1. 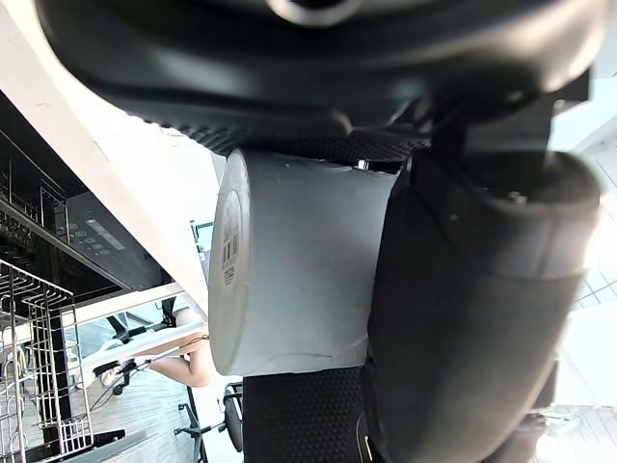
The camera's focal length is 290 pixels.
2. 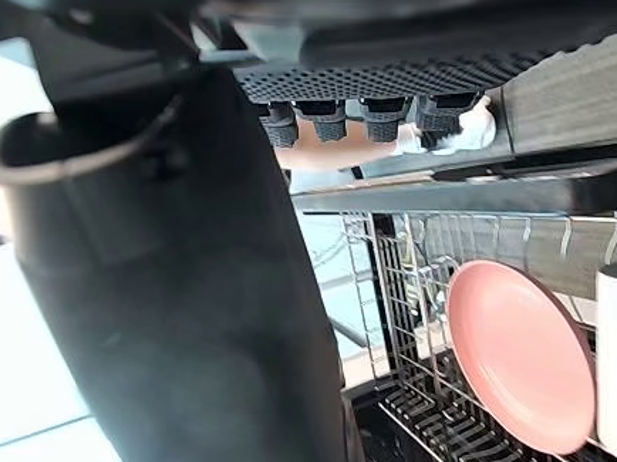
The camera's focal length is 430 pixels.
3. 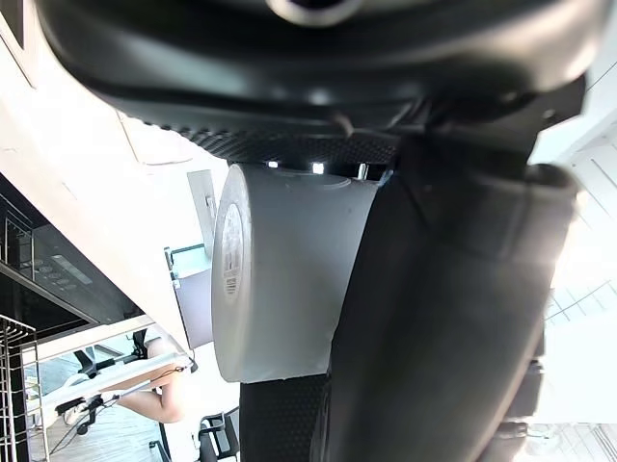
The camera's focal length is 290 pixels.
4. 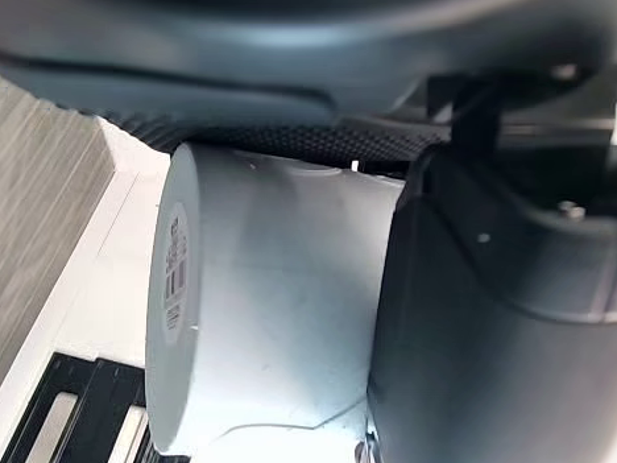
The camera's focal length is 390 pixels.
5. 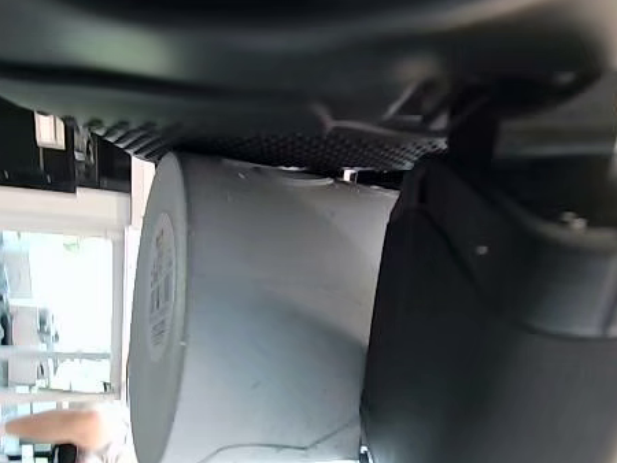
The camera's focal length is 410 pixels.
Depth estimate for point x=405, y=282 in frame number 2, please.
0.67 metres
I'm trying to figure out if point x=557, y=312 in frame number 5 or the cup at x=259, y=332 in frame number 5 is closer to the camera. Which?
point x=557, y=312 in frame number 5
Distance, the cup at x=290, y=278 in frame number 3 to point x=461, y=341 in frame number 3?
0.04 metres
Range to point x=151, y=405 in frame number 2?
0.06 metres
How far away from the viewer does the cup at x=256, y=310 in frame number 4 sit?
0.07 metres
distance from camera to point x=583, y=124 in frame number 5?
0.05 metres
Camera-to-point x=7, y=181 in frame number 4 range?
1.20 metres
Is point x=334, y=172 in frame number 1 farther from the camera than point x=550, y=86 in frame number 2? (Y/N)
N
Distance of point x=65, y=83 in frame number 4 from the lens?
0.05 metres
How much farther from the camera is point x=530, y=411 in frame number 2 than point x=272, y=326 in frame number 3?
0.36 metres
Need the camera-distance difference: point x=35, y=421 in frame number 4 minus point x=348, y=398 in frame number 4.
1.24 metres
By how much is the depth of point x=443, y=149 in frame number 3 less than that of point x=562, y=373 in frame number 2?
0.34 metres
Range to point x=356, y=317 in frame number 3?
0.06 metres
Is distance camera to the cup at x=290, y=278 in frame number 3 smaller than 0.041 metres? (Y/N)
N
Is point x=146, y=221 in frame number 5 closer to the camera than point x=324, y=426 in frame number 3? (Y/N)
N
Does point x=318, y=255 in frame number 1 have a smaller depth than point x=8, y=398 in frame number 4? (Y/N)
Y
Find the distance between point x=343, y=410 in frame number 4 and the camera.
0.07 metres
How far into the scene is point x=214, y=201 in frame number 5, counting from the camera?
0.07 metres
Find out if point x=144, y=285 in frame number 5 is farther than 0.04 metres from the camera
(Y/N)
Y
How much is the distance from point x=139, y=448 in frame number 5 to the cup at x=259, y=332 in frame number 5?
0.04 metres
